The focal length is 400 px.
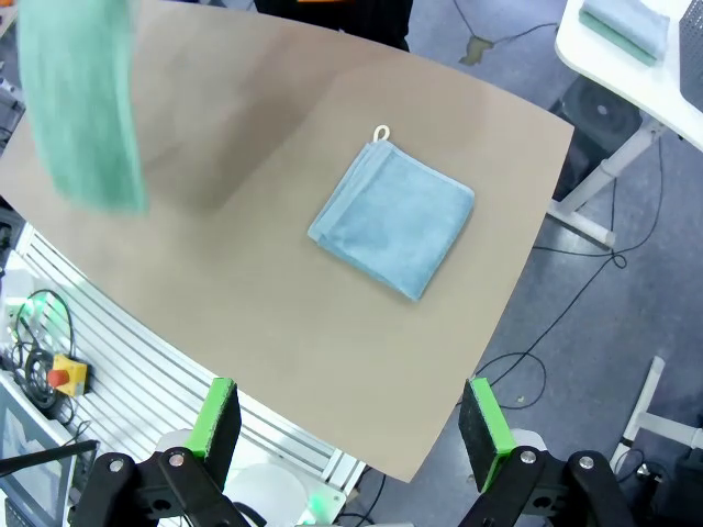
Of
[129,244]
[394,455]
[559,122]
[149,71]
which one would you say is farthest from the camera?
[149,71]

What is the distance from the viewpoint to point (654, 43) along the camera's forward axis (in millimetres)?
501

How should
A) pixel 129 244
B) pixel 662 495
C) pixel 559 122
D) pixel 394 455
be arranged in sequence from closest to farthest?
pixel 394 455
pixel 559 122
pixel 129 244
pixel 662 495

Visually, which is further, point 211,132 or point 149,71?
point 149,71

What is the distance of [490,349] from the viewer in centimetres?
136.1

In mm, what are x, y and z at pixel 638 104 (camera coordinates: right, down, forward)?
(524, -307, 550)

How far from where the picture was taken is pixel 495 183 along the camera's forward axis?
1.789ft

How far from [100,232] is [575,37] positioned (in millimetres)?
952

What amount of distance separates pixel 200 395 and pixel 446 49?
5.409ft

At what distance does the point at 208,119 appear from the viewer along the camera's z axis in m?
0.625

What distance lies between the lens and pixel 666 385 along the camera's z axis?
47.87 inches

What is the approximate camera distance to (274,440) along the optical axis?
2.177 ft

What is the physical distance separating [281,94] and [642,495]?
1859 millimetres

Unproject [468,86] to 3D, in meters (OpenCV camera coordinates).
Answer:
(0.185, -0.300, 0.576)

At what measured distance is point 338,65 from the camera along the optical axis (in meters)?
0.609

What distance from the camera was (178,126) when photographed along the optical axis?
24.89 inches

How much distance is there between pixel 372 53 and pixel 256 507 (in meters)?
0.751

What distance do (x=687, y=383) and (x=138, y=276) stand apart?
1915 millimetres

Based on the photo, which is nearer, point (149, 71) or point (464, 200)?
point (464, 200)

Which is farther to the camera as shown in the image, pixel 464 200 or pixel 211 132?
pixel 211 132

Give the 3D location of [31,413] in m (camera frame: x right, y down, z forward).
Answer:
(-0.762, 0.335, 0.673)

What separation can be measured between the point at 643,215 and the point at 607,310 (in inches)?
17.50

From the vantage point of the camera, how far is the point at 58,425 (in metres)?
0.696
